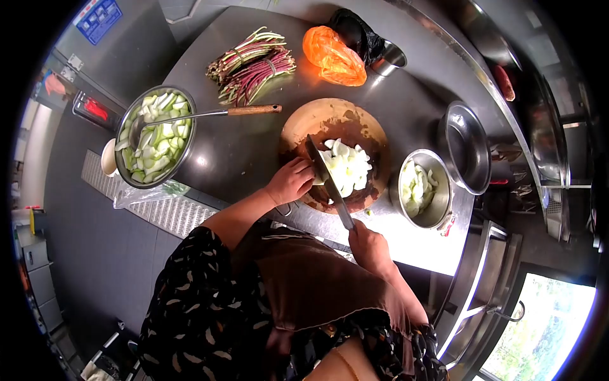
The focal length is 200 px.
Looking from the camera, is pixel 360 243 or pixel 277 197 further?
pixel 277 197

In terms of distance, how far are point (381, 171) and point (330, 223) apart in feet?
0.70

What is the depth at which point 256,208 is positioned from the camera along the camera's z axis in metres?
0.41

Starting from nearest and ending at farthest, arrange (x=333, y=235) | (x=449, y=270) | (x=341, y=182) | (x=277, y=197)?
1. (x=277, y=197)
2. (x=341, y=182)
3. (x=333, y=235)
4. (x=449, y=270)

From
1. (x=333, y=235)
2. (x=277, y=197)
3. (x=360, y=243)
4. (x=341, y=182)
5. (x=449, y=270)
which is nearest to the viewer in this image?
(x=360, y=243)

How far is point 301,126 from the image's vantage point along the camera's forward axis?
48.9 cm

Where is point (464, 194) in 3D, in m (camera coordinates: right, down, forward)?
(0.734, -0.031, 0.705)

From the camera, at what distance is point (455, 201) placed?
680 mm

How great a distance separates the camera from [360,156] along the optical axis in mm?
513

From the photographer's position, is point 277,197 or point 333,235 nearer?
point 277,197

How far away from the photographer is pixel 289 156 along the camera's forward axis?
0.48 meters

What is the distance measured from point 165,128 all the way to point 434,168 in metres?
0.81

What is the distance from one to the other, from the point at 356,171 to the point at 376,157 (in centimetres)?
9.2

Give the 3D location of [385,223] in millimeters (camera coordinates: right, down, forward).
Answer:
(249, 74, 598)

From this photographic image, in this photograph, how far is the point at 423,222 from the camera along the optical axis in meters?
0.62

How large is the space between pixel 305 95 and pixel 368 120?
0.684 ft

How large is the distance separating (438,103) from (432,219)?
1.792ft

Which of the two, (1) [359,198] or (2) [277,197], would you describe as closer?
(2) [277,197]

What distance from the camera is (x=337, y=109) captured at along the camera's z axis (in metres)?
0.51

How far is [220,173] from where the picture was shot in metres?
0.49

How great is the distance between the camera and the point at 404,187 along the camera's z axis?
56.4 centimetres

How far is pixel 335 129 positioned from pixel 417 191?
12.82 inches

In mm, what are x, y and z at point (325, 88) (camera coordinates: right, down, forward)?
(53, -373, 567)
